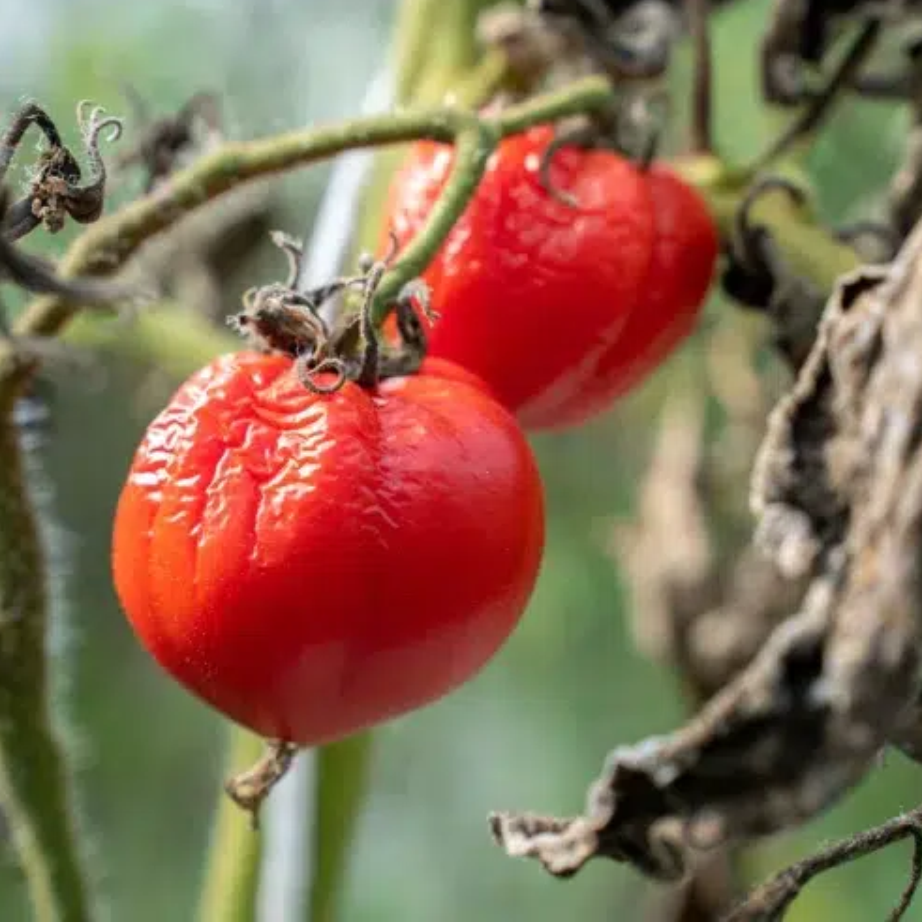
From where the picture was taken, the ripe tomato on vine at (327, 530) is about 24.7 centimetres away.
The picture puts the surface at (633, 776) at a depth of 24.3 centimetres.
Out of the surface at (849, 646) and the surface at (502, 365), the one further from the camera is the surface at (502, 365).
From the viewpoint of this photo, the surface at (385, 425) is 25.5 centimetres away.
